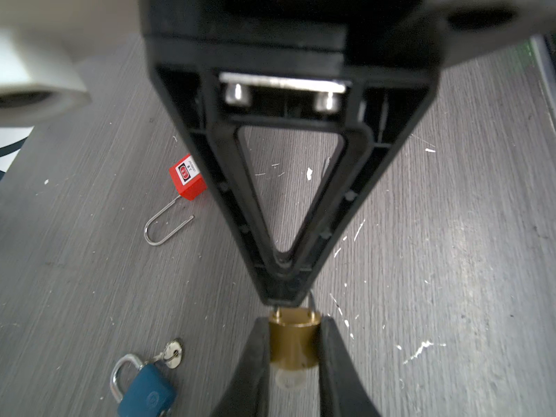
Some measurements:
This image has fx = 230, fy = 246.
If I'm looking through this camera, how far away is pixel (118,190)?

313 millimeters

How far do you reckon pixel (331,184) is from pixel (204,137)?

40 millimeters

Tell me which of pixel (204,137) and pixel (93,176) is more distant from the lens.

pixel (93,176)

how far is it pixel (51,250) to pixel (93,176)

97 millimeters

